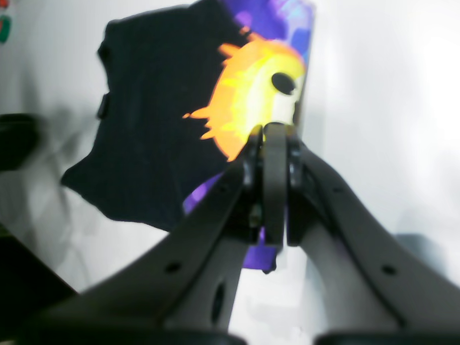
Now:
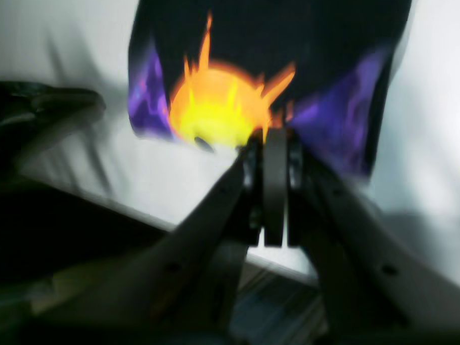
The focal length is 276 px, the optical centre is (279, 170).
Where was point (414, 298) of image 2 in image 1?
on the gripper
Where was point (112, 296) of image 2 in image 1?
on the gripper
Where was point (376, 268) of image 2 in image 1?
on the gripper
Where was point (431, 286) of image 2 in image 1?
on the gripper
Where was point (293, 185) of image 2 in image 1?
on the gripper
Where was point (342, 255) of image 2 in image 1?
on the gripper
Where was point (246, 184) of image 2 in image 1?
on the gripper
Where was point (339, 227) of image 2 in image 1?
on the gripper
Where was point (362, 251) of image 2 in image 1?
on the gripper
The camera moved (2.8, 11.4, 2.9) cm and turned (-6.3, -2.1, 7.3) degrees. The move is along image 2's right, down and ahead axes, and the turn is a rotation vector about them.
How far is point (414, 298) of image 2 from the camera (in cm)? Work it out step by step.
In image 1: it moves with the camera, so can't triangulate
Depth by eye ≈ 5.0 cm
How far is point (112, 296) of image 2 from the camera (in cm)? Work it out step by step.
In image 1: it moves with the camera, so can't triangulate
Depth by eye ≈ 5.0 cm
